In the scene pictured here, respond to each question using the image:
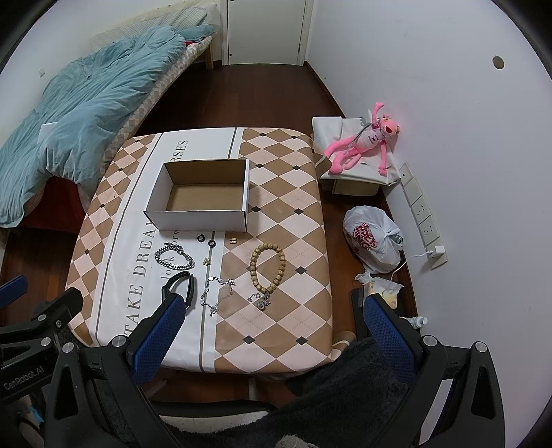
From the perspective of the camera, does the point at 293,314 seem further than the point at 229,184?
No

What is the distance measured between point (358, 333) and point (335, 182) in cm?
62.3

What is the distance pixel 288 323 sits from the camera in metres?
0.323

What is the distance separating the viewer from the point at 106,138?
0.450m

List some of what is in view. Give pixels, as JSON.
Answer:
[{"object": "fleecy dark fabric", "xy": [345, 396]}]

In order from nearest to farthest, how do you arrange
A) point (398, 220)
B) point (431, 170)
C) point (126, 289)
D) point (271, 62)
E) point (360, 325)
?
point (126, 289), point (431, 170), point (360, 325), point (398, 220), point (271, 62)

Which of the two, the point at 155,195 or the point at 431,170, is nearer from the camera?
the point at 155,195

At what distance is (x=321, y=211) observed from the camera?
0.425 metres

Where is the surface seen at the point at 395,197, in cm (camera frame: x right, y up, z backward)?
(54.6, 16.7, -83.7)

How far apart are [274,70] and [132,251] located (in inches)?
90.53

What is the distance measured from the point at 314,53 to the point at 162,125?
1648mm

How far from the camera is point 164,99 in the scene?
141.6 centimetres

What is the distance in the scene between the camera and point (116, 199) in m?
0.406

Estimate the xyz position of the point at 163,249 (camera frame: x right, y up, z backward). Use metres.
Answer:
(-0.208, -0.027, -0.361)

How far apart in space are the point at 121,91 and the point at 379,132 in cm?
105.9

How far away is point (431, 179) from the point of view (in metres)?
0.596

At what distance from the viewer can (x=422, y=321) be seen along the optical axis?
0.585 m

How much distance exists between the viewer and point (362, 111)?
100.5 centimetres
